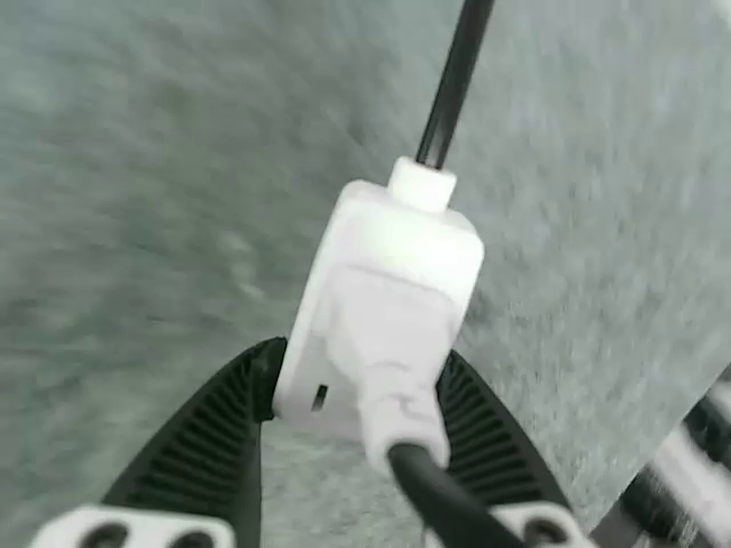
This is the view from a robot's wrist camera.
Prompt: Depth of the held block at (402, 238) from the viewer in inches? Roughly is fine.
Response: 4 inches

Prompt: What distance separates point (577, 42) from the camera in inches? Roughly is fine.
Response: 8 inches

Prompt: Could you check if point (538, 466) is closer to the camera than 7 inches? Write 1 for yes and 0 for no.
Response: 1

Prompt: What's the depth of point (134, 111) in this frame in inches? Roughly is fine.
Response: 6 inches

Prompt: Am I right that point (265, 26) is closer to the camera than point (435, 292), or not? Write 1 for yes and 0 for no.
Response: 0

Prompt: Which of point (210, 49) and point (607, 86) is at the front, depth-wise?
Response: point (210, 49)

